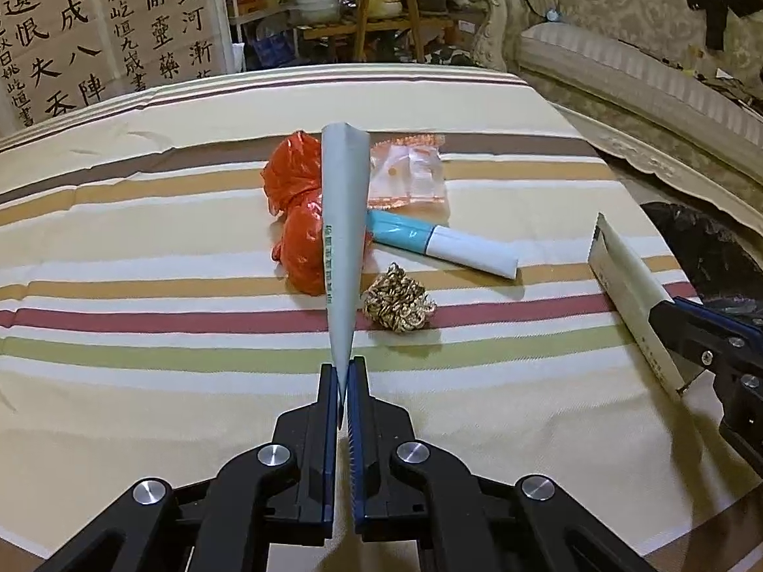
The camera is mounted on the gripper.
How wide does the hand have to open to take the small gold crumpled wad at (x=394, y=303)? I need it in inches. 1.1in
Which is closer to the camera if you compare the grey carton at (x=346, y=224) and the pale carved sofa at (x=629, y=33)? the grey carton
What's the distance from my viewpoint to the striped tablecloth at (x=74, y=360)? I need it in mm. 162mm
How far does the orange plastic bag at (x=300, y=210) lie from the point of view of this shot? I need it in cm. 18.2cm
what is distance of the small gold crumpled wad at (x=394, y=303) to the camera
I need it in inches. 6.5in
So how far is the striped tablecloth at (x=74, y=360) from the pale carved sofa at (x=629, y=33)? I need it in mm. 2251mm
